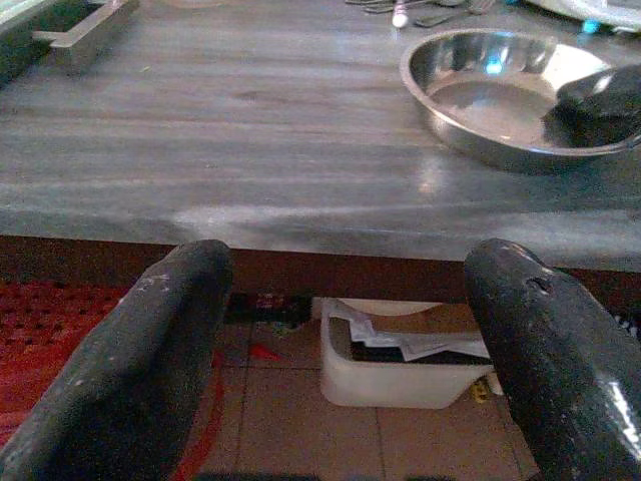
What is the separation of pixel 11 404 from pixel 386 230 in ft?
1.24

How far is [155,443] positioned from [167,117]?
0.20 metres

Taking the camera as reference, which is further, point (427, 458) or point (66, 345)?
point (427, 458)

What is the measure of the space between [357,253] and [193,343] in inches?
4.50

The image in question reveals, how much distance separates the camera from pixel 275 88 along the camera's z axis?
258 millimetres

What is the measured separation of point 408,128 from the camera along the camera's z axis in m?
0.24

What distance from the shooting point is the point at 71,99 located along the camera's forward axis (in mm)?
226

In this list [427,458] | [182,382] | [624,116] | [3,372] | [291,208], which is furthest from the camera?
[427,458]

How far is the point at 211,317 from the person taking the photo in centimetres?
8.6

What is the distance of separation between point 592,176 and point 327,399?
0.74m

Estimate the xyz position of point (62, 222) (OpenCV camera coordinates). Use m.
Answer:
(-0.109, -0.007, 0.169)

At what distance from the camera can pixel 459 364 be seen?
0.72 metres

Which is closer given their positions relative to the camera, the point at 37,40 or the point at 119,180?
the point at 119,180

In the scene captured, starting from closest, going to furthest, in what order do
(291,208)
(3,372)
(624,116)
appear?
(291,208), (624,116), (3,372)

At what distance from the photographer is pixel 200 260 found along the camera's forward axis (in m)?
0.09

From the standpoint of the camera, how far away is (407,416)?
0.84 metres

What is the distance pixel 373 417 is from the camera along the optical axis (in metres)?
0.83

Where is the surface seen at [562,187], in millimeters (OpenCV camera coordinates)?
(122, -27, 208)

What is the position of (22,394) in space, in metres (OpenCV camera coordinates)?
(-0.263, 0.135, 0.352)

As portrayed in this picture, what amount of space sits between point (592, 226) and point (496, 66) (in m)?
0.15

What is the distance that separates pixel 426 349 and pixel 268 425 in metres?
0.35

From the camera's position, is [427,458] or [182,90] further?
[427,458]

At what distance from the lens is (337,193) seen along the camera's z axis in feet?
0.62
